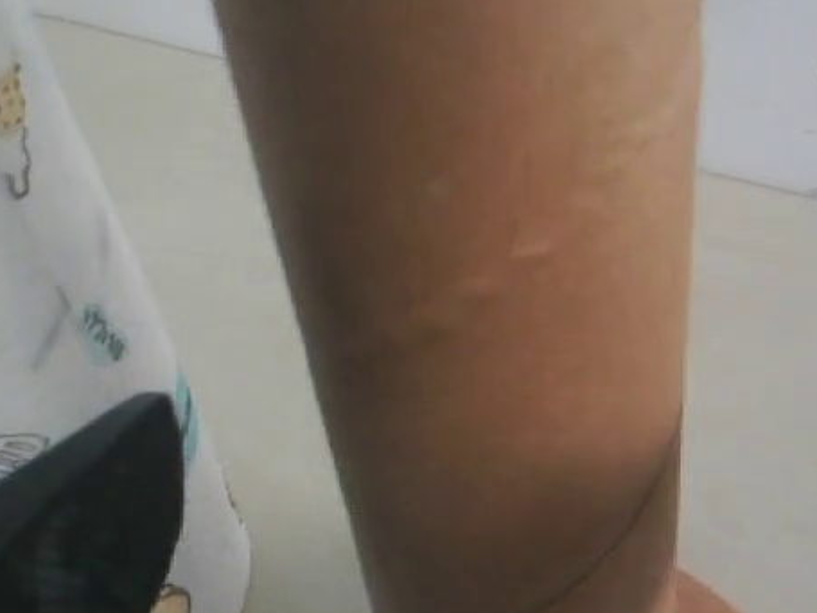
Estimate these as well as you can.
Prompt: From the camera's perspective, is 'to the right of the printed paper towel roll seen at (61, 329)' a wrong description of where the cardboard tube seen at (456, 6) is?
Response: No

Prompt: Suppose another picture is butted against this photo's left edge. Is the printed paper towel roll seen at (61, 329) nearer that shared border than the opposite edge?
Response: Yes

Prompt: Advising a photographer using on-camera flash on two matching objects: which risks being overexposed, the cardboard tube seen at (456, 6) or the printed paper towel roll seen at (61, 329)?
Response: The cardboard tube

Prompt: Scanning this photo from bottom to top, which of the cardboard tube seen at (456, 6) or the printed paper towel roll seen at (61, 329) do you reach last?
Response: The cardboard tube

